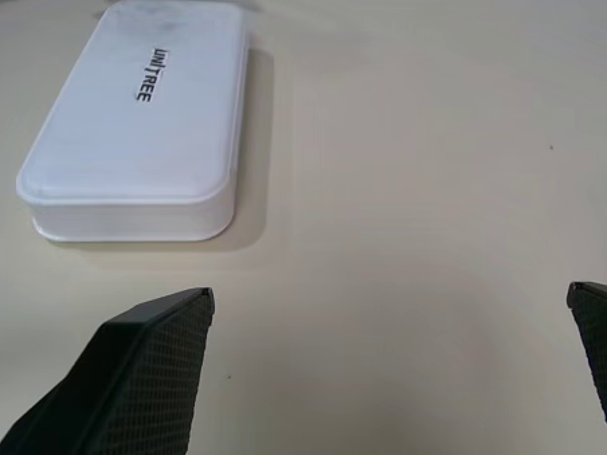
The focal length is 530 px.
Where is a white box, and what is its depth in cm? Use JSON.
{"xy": [164, 164], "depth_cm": 18.9}
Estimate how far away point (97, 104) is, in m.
0.207
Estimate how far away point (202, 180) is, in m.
0.187
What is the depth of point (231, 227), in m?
0.207
